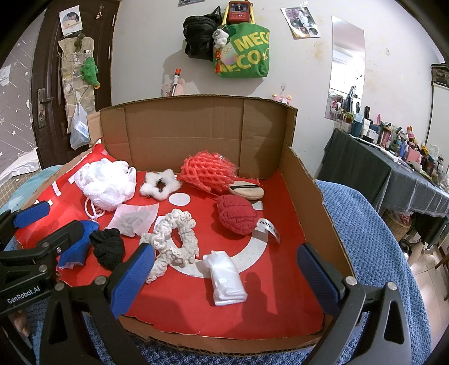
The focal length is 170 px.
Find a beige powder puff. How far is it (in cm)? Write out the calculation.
Pixel: (246, 191)
Endpoints: (231, 184), (262, 196)
Span in pixels = sqrt((262 - 231)**2 + (196 - 184)**2) = 33 px
Physical span ~ 4.8 cm
Depth = focal length * physical span / span in pixels = 170 * 4.8 / 33 = 24.7 cm
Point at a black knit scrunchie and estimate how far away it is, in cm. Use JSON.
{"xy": [108, 248], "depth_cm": 12.9}
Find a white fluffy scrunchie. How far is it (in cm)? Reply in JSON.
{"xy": [159, 184], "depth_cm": 26.0}
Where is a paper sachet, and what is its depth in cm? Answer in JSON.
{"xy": [134, 218], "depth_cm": 18.4}
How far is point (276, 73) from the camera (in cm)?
87.7
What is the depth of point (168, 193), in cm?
24.2
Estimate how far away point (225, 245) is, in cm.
18.2
